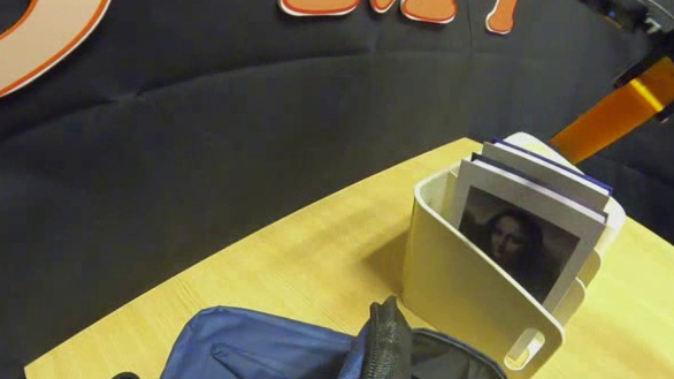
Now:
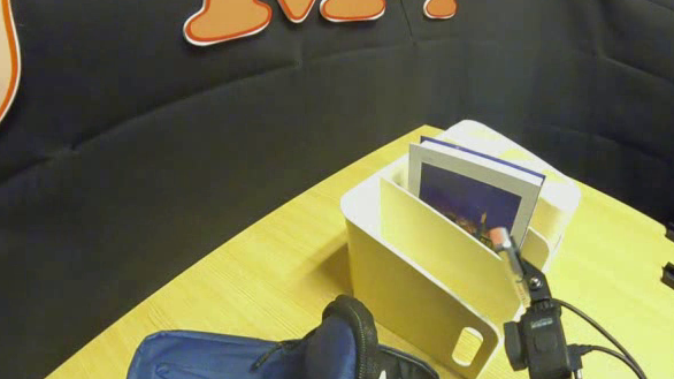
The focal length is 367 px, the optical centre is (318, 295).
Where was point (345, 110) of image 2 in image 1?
[403, 108]
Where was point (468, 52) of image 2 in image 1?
[515, 71]
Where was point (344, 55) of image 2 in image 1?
[411, 54]
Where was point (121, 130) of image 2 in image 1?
[193, 83]
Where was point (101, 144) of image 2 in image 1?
[169, 94]
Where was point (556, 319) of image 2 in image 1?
moved
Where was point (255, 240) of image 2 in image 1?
[299, 227]
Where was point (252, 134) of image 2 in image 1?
[317, 115]
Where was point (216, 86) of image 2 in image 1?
[295, 59]
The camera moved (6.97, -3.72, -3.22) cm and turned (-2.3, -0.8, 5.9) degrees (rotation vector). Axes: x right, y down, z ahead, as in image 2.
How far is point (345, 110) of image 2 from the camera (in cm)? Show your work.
Same point in image 1: (403, 108)
Lens distortion: too large to triangulate
Estimated depth ≈ 57.7 cm
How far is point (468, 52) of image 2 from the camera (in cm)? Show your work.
Same point in image 1: (515, 71)
Lens distortion: too large to triangulate
Estimated depth ≈ 69.0 cm
